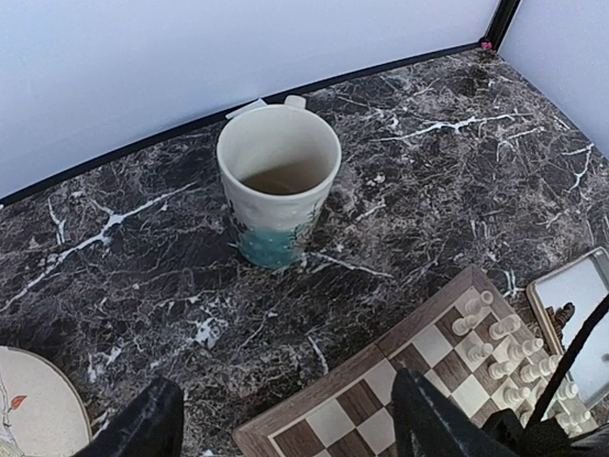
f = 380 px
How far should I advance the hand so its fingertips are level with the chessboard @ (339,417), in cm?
11 cm.
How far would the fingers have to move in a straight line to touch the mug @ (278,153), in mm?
257 mm.
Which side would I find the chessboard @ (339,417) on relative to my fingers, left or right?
Right.
